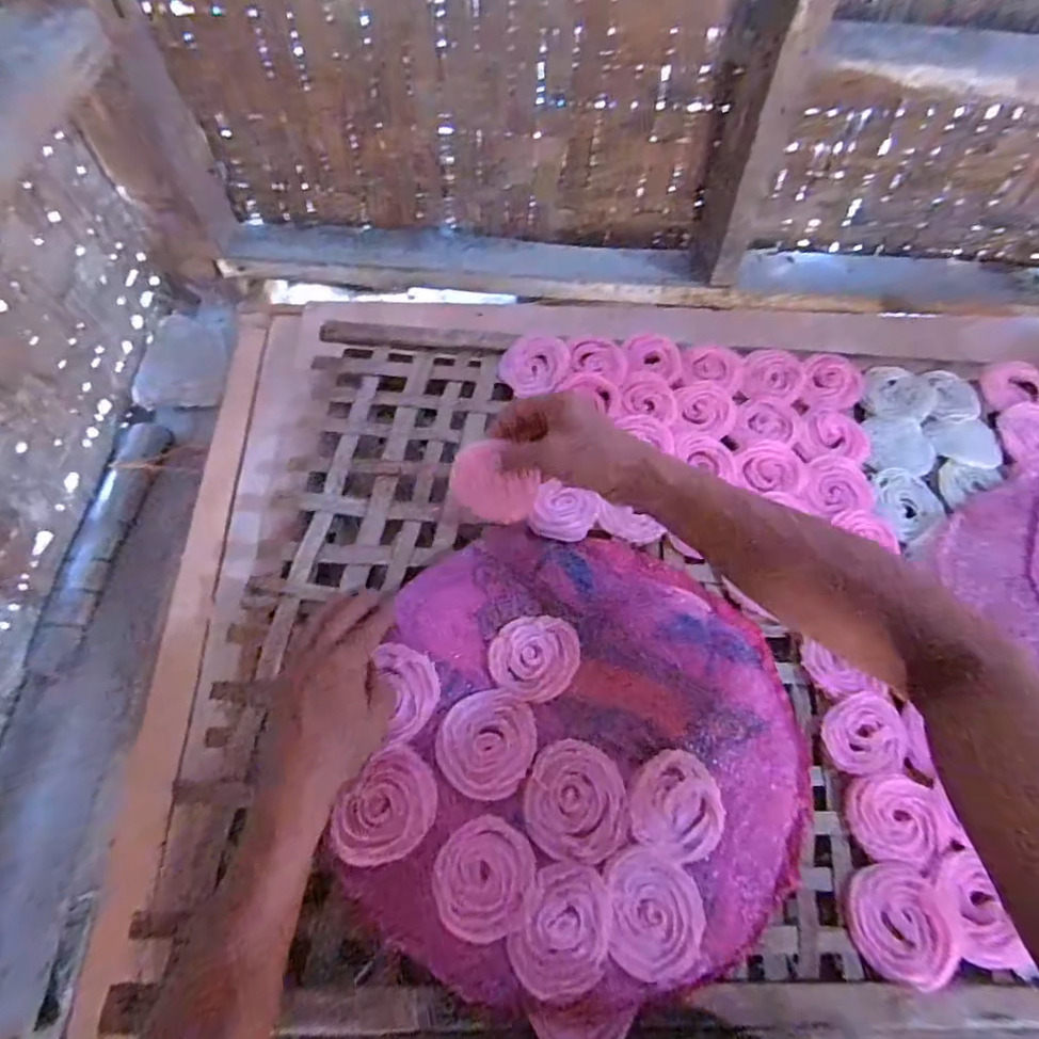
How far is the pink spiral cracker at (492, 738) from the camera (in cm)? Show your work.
Opposite edges: (487, 690), (487, 801)
Actual size ≈ 8.5 cm
Size in the image = 801 - 690 = 111 px
Focal length ≈ 600 px
Depth = focal length × actual size / size in the image = 600 × 8.5 / 111 = 45.9 cm
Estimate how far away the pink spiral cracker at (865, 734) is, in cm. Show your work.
Opposite edges: (821, 734), (908, 734)
Actual size ≈ 7.2 cm
Size in the image = 908 - 821 = 87 px
Depth = focal length × actual size / size in the image = 600 × 7.2 / 87 = 49.7 cm
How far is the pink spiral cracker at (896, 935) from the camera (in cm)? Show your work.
Opposite edges: (902, 865), (902, 984)
Actual size ≈ 8.7 cm
Size in the image = 984 - 865 = 119 px
Depth = focal length × actual size / size in the image = 600 × 8.7 / 119 = 43.9 cm
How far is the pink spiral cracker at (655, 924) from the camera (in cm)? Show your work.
Opposite edges: (653, 848), (653, 984)
Actual size ≈ 9.4 cm
Size in the image = 984 - 848 = 136 px
Depth = focal length × actual size / size in the image = 600 × 9.4 / 136 = 41.5 cm
